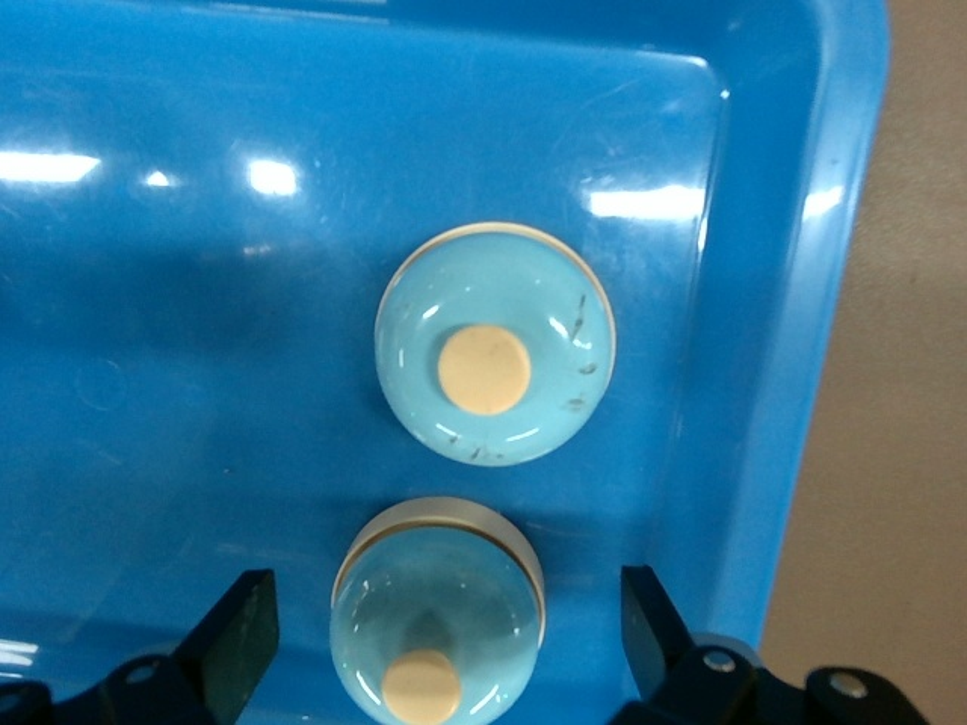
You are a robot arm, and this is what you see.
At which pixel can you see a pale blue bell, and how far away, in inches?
[440, 612], 5.9 inches
